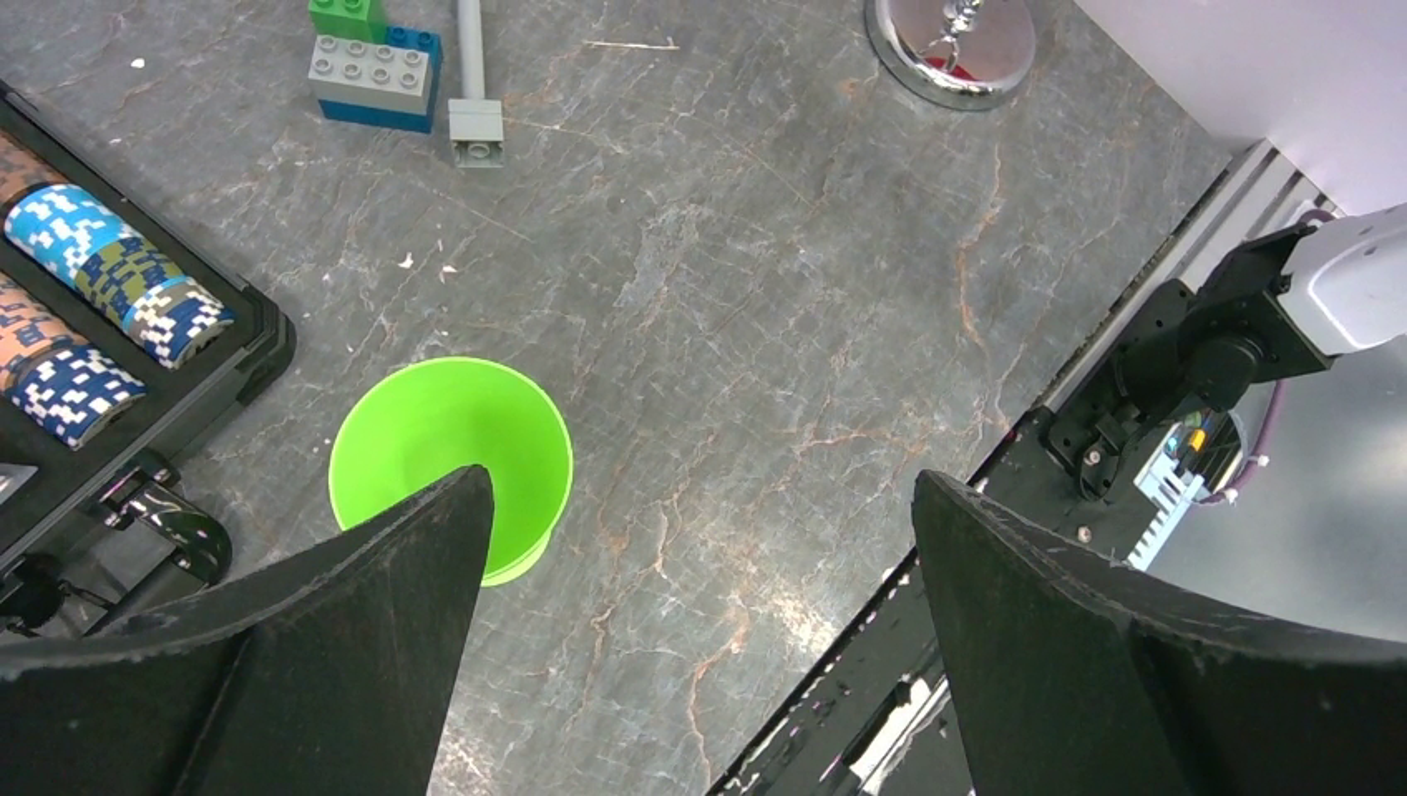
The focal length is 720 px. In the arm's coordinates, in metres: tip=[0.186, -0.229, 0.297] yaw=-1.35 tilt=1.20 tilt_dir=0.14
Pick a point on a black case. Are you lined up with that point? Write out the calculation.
Black case: at (70, 504)
Spot straight below the gripper: (608, 581)
Gap right in the picture ≈ -0.247 m
Gap up in the picture ≈ 0.026 m
Picture right, in the arm's axes = (cos(yaw), sin(yaw)) = (cos(-1.35), sin(-1.35)) = (0.219, -0.976)
Picture up, in the arm's axes = (-sin(yaw), cos(yaw)) = (0.976, 0.219)
Move = gap right · picture right + gap up · picture up = -0.247 · (0.219, -0.976) + 0.026 · (0.976, 0.219) = (-0.029, 0.247) m
New position = tip + move = (0.186, -0.229) + (-0.029, 0.247) = (0.157, 0.018) m
Distance to move = √((-0.029)² + 0.247²) = 0.249 m
Lined up (within 0.02 m)? 0.249 ≥ 0.02, so no
